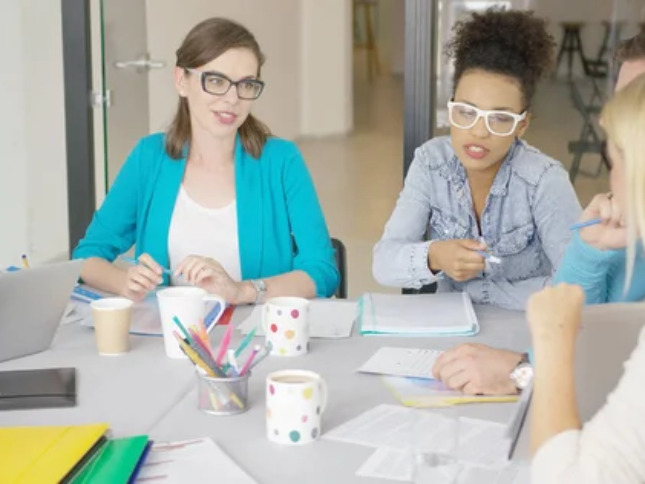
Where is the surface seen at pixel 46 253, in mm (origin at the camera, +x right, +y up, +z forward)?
(-1274, -53, 4669)

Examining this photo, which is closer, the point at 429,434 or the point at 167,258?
the point at 429,434

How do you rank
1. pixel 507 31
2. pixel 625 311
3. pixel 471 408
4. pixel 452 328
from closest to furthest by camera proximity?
pixel 625 311
pixel 471 408
pixel 452 328
pixel 507 31

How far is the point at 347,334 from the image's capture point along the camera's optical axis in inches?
79.7

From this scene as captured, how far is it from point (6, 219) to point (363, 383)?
3231mm

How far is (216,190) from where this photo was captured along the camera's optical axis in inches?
105

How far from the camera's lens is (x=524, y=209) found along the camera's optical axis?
8.06ft

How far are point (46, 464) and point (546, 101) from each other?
277 cm

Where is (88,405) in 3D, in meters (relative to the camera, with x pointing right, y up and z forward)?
(-0.37, -0.26, 1.61)

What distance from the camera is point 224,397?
5.11ft

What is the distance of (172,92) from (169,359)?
3.08m

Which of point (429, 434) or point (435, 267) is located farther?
point (435, 267)

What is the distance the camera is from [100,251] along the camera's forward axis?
263cm

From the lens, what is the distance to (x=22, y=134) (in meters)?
4.53

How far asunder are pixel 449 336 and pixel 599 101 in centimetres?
199

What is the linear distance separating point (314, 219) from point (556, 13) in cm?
148

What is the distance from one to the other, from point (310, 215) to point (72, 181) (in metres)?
1.44

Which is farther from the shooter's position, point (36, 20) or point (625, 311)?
point (36, 20)

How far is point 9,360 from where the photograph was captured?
187 centimetres

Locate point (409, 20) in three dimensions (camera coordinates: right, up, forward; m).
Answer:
(0.28, 0.71, 3.29)

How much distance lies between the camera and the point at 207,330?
1.92 metres

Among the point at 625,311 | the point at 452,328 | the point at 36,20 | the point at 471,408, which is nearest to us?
the point at 625,311

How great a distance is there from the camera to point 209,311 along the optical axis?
202 centimetres
